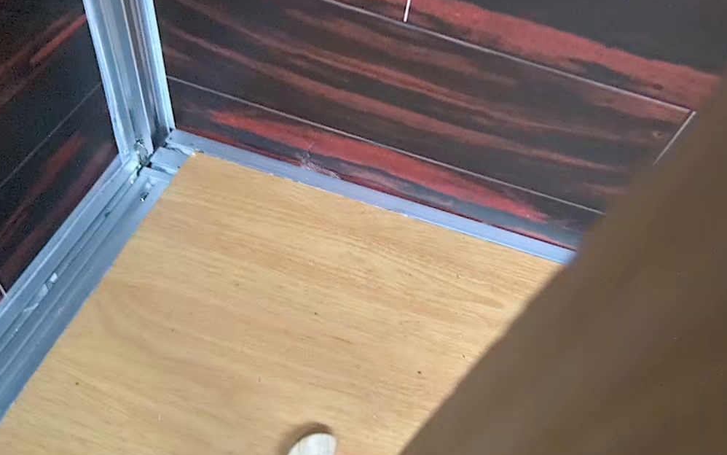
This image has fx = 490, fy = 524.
In the depth comparison of pixel (x=79, y=437) and pixel (x=197, y=74), the closer one is pixel (x=79, y=437).
Pixel (x=30, y=267) lies at roughly 16 inches from the camera.
From the viewpoint of this photo, pixel (x=272, y=295) is 15 inches away.
From where the picture was taken, pixel (x=43, y=256) is about 16 inches away.
The distance between the lens and pixel (x=71, y=74) is 17 inches.
From the lens, pixel (x=346, y=301) is about 16 inches away.
